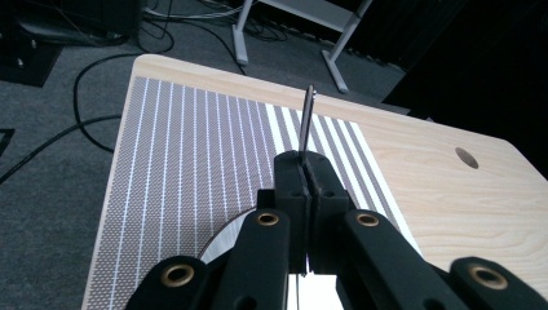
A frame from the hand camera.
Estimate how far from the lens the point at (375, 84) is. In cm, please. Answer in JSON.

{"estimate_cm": 231.1}

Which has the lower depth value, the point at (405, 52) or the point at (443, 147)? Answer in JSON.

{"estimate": "point at (443, 147)"}

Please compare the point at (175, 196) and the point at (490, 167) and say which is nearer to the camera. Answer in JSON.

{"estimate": "point at (175, 196)"}

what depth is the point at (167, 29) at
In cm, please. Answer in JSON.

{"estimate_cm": 161.5}

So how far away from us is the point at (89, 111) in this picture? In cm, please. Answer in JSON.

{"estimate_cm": 103.3}

